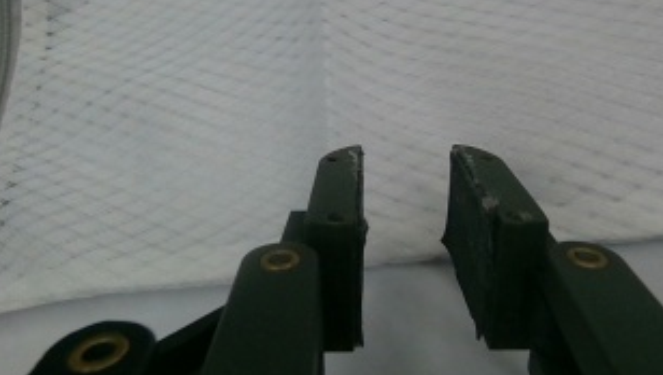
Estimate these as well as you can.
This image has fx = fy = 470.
which one is more distant pixel (545, 242) or pixel (287, 182)
Format: JSON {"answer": "pixel (287, 182)"}
For pixel (194, 59) and pixel (395, 182), whose distance to the camera is larger? Format: JSON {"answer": "pixel (194, 59)"}
Estimate the camera's range to pixel (274, 46). Measure in mm. Format: JSON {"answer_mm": 192}
